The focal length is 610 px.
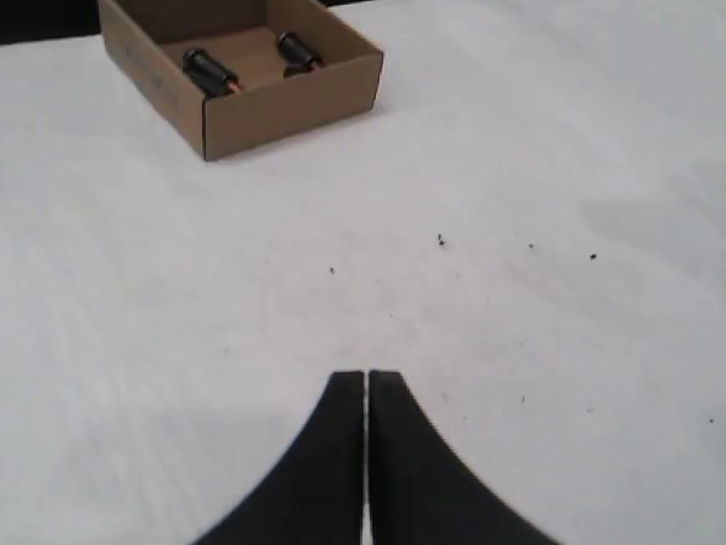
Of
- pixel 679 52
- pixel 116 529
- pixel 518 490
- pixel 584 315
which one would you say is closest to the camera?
pixel 116 529

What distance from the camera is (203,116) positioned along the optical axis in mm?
374

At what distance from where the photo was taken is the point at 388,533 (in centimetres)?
8.3

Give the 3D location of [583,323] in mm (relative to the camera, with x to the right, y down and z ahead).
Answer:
(129, 30, 361)

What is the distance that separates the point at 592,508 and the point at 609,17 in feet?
1.919

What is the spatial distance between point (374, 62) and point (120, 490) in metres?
0.324

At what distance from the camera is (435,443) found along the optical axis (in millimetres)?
89

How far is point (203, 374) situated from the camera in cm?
29.6

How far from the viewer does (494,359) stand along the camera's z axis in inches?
13.06

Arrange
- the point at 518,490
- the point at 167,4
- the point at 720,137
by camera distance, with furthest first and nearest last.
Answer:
the point at 720,137
the point at 167,4
the point at 518,490

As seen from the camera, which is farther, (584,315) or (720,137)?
(720,137)

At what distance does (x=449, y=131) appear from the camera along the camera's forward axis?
0.474 meters

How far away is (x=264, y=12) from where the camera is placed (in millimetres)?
526

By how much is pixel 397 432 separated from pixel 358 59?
381 mm

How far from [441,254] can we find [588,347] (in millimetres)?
100

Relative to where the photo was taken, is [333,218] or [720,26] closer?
[333,218]

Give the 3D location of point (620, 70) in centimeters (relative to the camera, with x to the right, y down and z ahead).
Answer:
(25.2, -19.8, 59.6)

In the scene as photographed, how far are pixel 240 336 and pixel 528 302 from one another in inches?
6.68

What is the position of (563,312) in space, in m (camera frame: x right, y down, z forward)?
(0.119, 0.024, 0.364)

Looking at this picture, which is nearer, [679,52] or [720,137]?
[720,137]

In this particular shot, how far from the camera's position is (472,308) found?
1.160ft

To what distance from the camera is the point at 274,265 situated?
1.147 ft

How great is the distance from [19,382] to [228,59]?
0.307 meters
